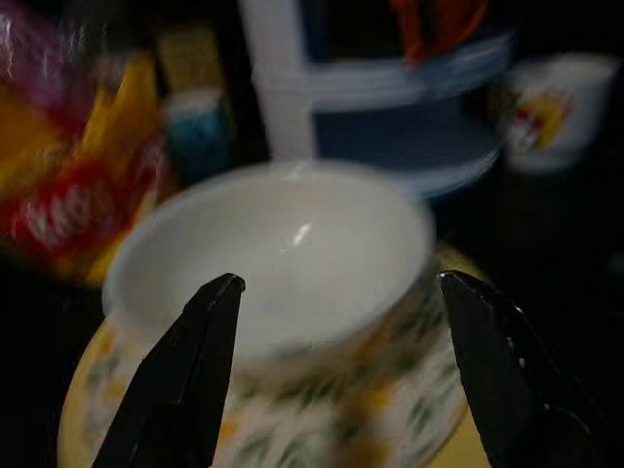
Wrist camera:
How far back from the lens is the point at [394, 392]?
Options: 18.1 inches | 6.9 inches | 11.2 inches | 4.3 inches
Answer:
6.9 inches
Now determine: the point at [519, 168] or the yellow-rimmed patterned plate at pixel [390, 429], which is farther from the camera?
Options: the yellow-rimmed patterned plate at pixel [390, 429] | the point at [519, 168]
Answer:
the point at [519, 168]
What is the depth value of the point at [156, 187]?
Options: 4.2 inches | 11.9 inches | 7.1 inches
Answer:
11.9 inches
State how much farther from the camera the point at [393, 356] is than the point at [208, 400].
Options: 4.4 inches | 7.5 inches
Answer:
4.4 inches
